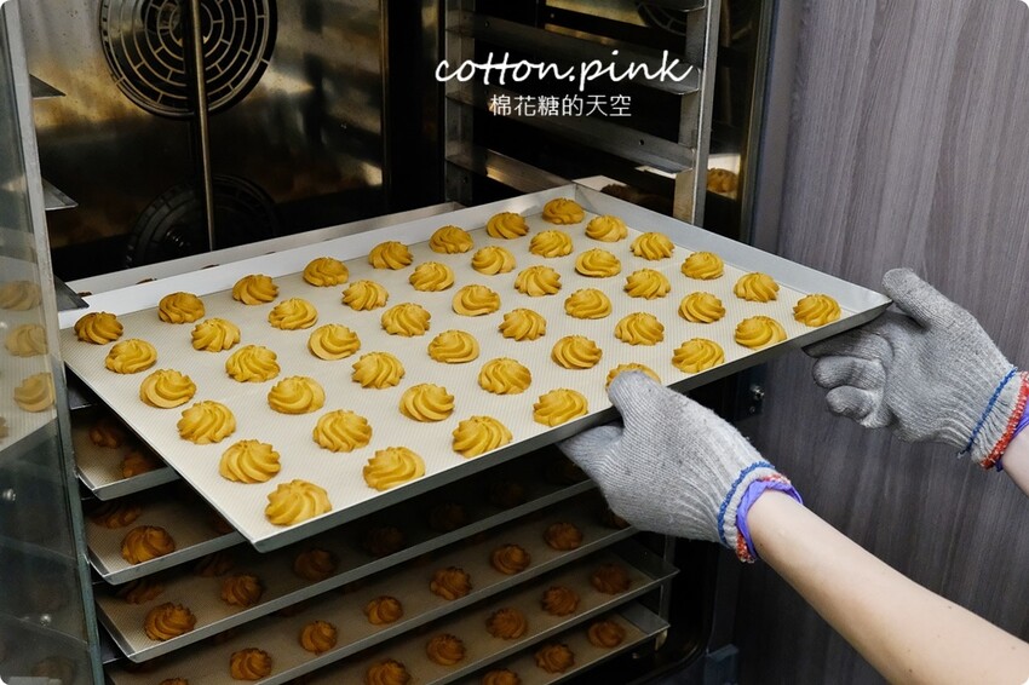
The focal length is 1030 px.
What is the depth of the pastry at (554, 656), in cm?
113.2
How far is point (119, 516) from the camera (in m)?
0.822
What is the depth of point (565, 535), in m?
1.070
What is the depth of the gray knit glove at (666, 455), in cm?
69.2
